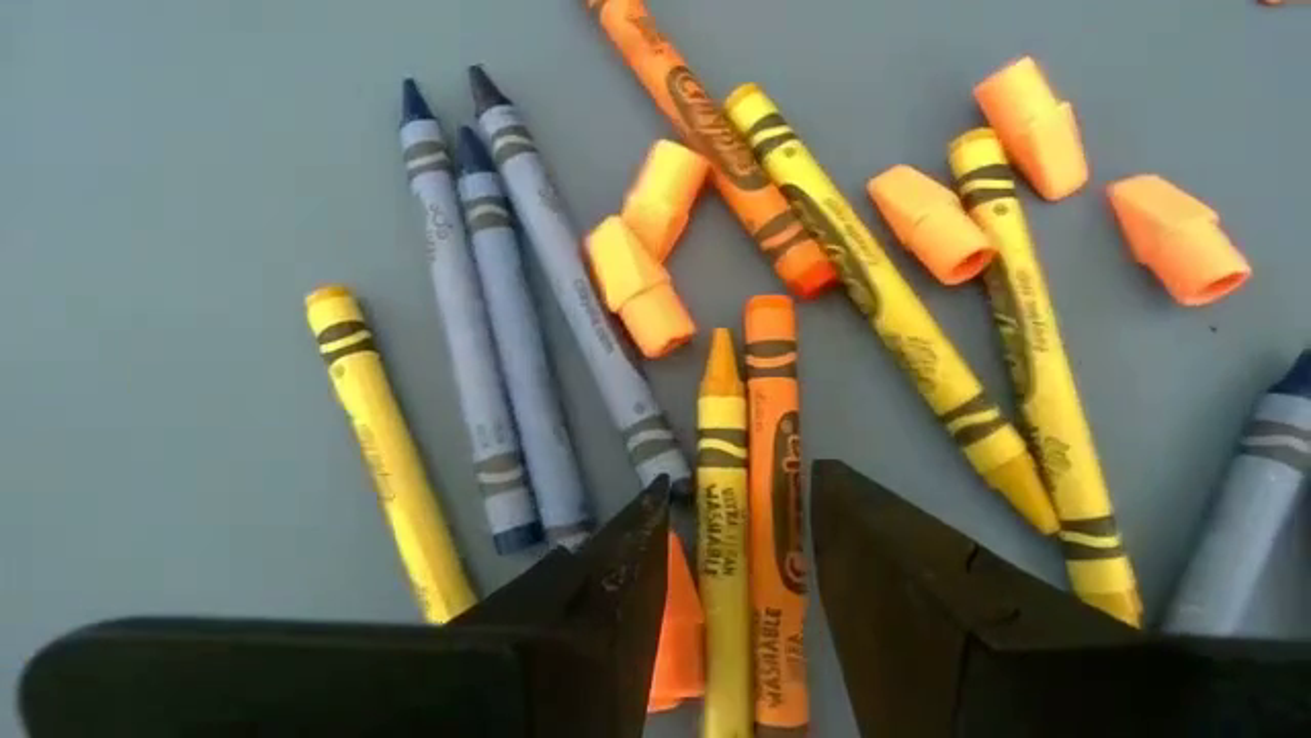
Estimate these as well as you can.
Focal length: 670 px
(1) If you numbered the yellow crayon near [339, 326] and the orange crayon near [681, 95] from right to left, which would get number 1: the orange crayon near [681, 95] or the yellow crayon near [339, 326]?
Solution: The orange crayon.
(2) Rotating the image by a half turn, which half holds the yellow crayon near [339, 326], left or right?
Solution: Right.
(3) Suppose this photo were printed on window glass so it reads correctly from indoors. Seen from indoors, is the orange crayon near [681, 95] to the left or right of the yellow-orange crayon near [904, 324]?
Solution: Left.
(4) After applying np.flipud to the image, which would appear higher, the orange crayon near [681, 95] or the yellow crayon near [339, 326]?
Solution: The yellow crayon.
